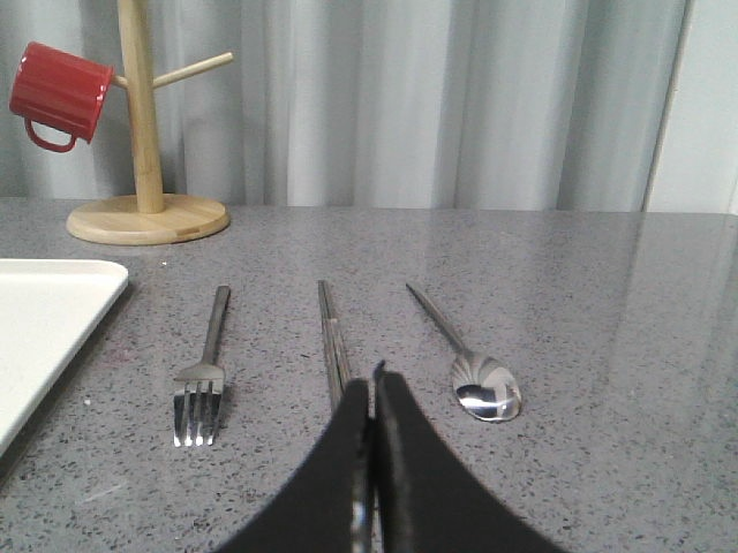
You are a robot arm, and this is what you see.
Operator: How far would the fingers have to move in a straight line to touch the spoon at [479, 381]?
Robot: 20.4 cm
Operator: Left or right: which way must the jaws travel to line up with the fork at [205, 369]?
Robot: left
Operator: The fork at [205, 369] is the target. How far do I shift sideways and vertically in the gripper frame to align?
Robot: left 9.0 cm; down 8.9 cm
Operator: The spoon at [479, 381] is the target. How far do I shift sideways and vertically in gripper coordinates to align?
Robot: right 5.7 cm; down 9.8 cm
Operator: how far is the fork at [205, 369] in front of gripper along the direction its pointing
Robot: 16.7 cm
